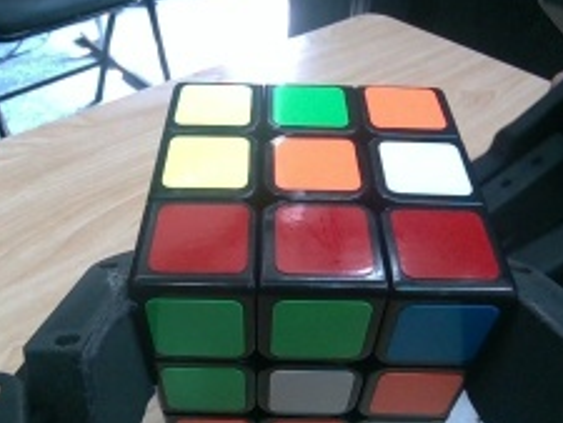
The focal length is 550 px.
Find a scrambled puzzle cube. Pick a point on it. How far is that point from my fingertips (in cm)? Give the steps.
Where the fingertips would meet: at (304, 309), depth ≈ 11.4 cm
Scrambled puzzle cube: at (321, 291), depth ≈ 7.3 cm
Forward = object depth - fingertip depth = 7.3 - 11.4 = -4.1 cm
Right of the fingertips ≈ -0.1 cm
Down from the fingertips ≈ -0.5 cm
Distance = √(forward² + right² + down²) = √((-4.1)² + (-0.1)² + (-0.5)²) = 4.1 cm
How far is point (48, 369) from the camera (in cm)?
6.5
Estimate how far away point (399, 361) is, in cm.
8.4
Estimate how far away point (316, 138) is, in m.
0.091
